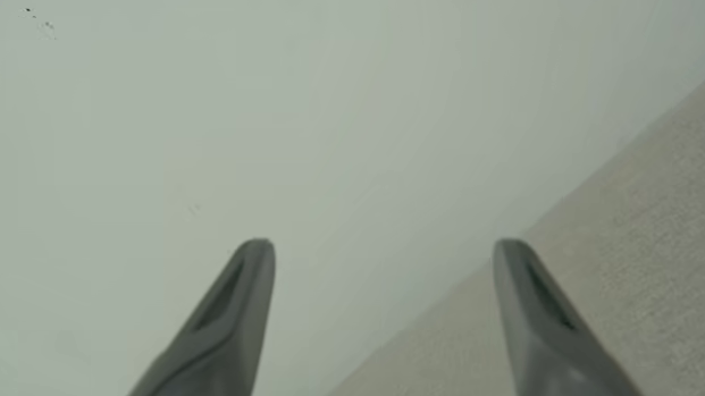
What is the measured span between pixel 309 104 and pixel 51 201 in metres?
0.398

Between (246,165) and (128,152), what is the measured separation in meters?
0.155

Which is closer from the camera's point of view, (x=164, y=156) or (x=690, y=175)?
(x=690, y=175)

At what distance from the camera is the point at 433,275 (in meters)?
0.711

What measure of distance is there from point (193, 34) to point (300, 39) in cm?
12.2

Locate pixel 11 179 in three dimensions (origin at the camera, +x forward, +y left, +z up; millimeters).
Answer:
(762, 458, 24)

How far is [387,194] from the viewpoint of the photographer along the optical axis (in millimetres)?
671

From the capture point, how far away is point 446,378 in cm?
39.0

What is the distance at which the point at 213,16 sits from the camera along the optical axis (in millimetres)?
615

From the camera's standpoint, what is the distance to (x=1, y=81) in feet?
2.294

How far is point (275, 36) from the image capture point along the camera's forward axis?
0.613 meters

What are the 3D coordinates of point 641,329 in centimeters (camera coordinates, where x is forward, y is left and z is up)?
(26.6, -14.5, -6.6)

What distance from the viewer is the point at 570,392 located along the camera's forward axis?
7.2 cm

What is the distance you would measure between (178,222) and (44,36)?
26.8 cm

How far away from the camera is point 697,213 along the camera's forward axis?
28.9 cm

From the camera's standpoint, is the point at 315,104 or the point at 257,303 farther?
the point at 315,104

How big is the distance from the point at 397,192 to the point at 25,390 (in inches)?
30.48

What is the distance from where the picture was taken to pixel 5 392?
97.6 centimetres

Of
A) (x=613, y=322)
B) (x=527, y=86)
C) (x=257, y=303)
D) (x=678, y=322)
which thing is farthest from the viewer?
(x=527, y=86)

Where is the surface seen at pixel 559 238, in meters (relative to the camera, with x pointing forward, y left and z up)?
(0.392, -0.150, -0.029)

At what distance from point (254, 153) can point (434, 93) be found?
0.744 ft

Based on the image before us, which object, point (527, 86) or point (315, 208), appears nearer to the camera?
point (527, 86)

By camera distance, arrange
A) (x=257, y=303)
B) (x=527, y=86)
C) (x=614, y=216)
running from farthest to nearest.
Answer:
(x=527, y=86) → (x=614, y=216) → (x=257, y=303)
